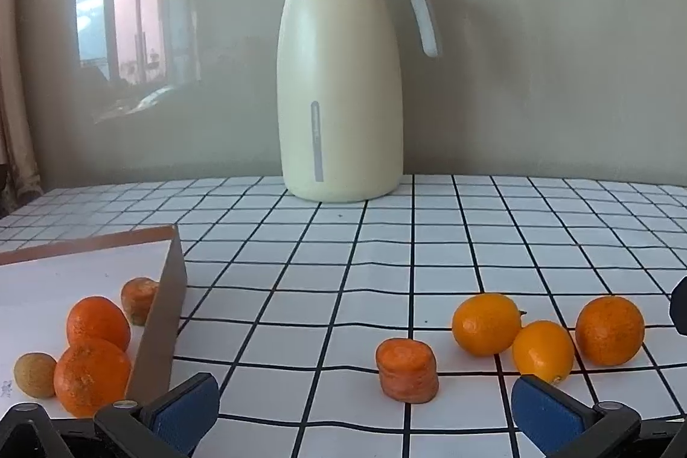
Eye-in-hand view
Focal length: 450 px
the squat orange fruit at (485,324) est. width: 4 centimetres
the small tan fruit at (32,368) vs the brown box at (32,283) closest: The small tan fruit
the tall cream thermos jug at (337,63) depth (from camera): 39 centimetres
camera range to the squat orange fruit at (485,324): 22 centimetres
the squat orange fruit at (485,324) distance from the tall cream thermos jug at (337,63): 29 centimetres
